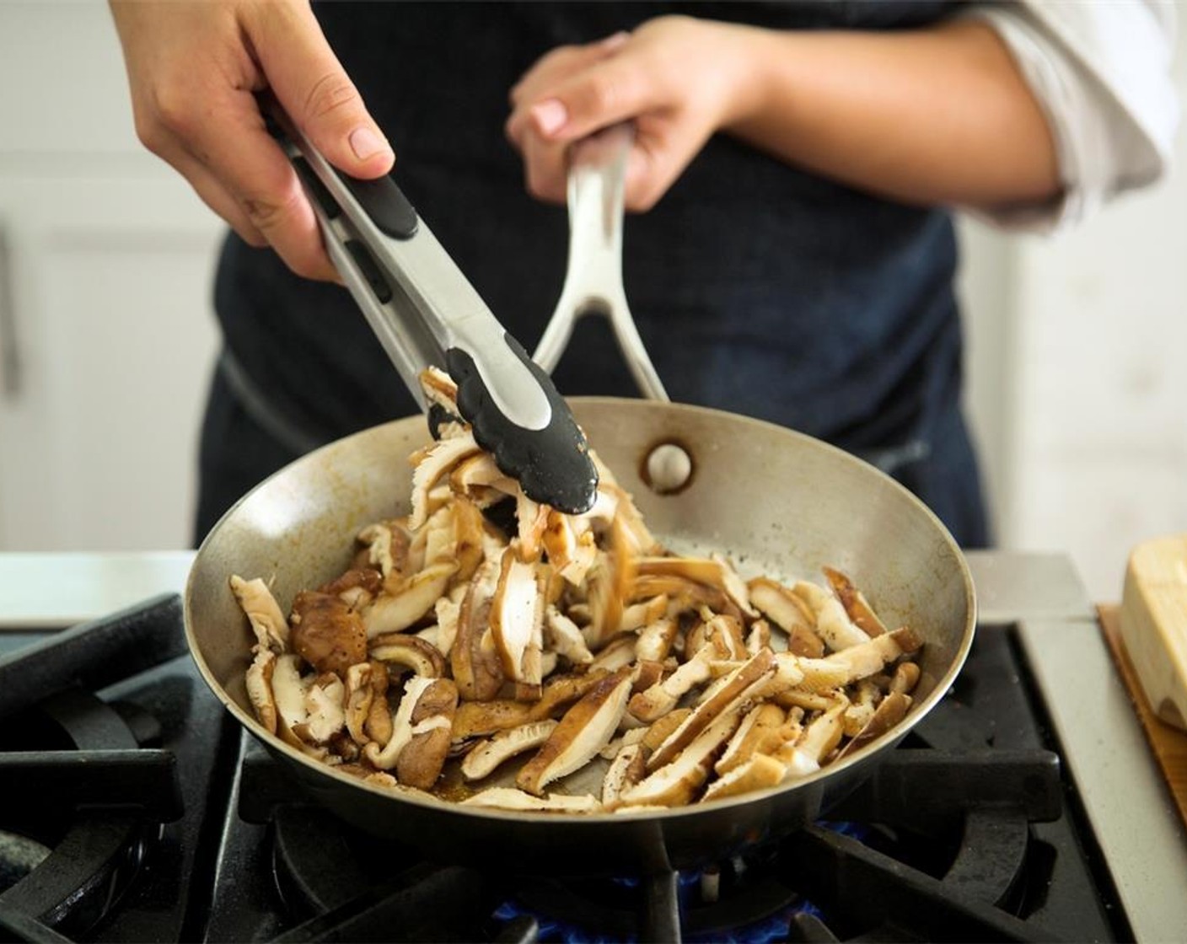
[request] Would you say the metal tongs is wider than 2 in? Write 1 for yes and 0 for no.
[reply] 0
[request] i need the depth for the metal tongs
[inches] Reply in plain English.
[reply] It's roughly 28.0 in from the lens.
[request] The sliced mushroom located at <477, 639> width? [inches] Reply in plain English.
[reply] 0.5 in wide.
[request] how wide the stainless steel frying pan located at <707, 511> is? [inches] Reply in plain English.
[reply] About 10.5 in across.
